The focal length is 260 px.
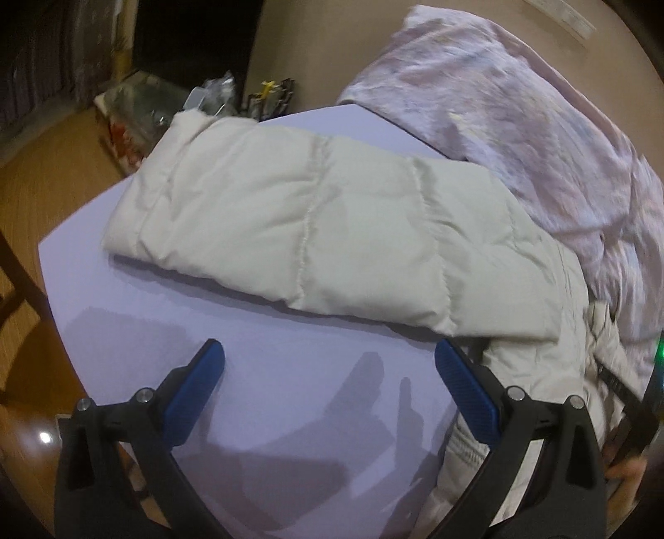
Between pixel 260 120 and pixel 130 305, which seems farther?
pixel 260 120

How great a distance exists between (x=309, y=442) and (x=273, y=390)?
0.032 metres

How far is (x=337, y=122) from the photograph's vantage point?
0.287 m

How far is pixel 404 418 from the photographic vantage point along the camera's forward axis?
12.1 cm

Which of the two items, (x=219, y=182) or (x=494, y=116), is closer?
(x=219, y=182)

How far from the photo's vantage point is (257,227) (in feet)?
0.434

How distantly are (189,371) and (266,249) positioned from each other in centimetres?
7.3

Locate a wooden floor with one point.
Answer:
(37, 166)

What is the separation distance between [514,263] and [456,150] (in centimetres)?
24.1

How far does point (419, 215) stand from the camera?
181mm

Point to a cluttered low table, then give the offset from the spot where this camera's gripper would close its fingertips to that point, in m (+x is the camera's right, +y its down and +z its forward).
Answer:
(165, 103), offset (-0.704, -0.748, 0.606)

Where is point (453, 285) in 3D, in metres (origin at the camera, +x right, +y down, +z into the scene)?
(0.080, 0.009, 0.153)

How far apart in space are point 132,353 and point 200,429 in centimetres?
5.1

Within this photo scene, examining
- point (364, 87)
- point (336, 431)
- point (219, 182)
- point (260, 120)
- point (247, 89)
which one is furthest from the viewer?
point (260, 120)

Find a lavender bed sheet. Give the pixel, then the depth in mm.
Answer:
[291, 372], 119 mm

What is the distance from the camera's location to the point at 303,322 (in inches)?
5.33

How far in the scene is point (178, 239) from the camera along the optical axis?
4.52 inches

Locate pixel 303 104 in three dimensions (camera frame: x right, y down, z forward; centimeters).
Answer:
(-8.7, -52.5, 67.8)

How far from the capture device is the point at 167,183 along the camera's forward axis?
0.395ft

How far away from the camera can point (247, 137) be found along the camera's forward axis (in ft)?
0.531
